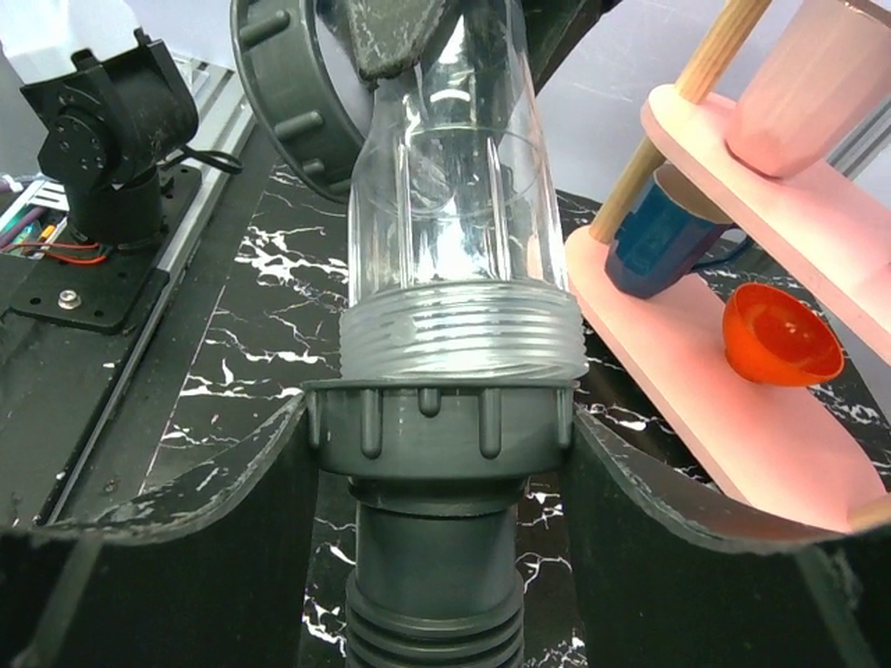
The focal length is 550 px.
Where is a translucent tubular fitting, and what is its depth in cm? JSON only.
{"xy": [460, 292], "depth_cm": 11.1}
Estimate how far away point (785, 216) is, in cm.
38.2
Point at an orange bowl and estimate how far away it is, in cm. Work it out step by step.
Position in the image: (777, 341)
Edge pixels: (723, 328), (840, 344)
Span in the image = sqrt((840 - 723)^2 + (344 - 328)^2) = 118 px
Physical span: about 10.7 cm
Depth = focal length * physical span / span in the image = 550 * 10.7 / 118 = 49.9 cm
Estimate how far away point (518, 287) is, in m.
0.11
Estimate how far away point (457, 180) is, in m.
0.12
